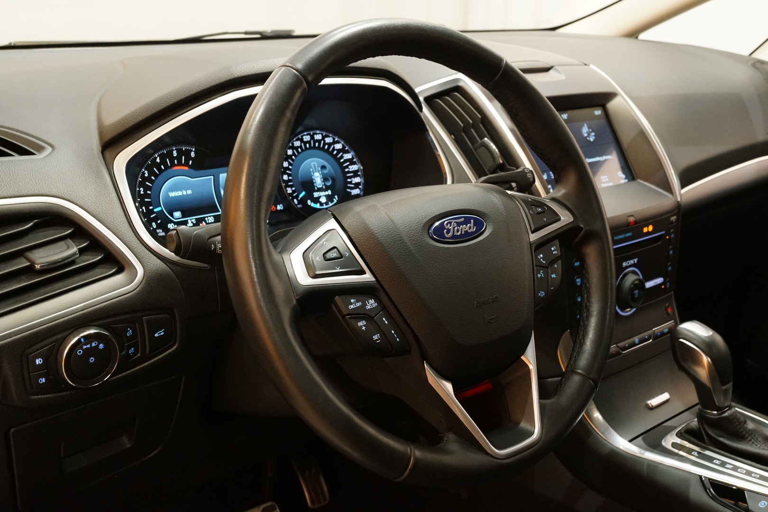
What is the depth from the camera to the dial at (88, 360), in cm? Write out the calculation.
Edge pixels: (57, 356), (119, 356)
Real span parallel to the image plane ~ 5.4 cm
Span in pixels = 119 - 57 = 62 px
Focal length ~ 770 px
Depth = focal length * real span / span in pixels = 770 * 5.4 / 62 = 67.1 cm
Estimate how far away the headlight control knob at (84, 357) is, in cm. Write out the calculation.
Edge pixels: (57, 357), (118, 357)
Real span parallel to the image plane ~ 5.4 cm
Span in pixels = 118 - 57 = 61 px
Depth = focal length * real span / span in pixels = 770 * 5.4 / 61 = 68.2 cm
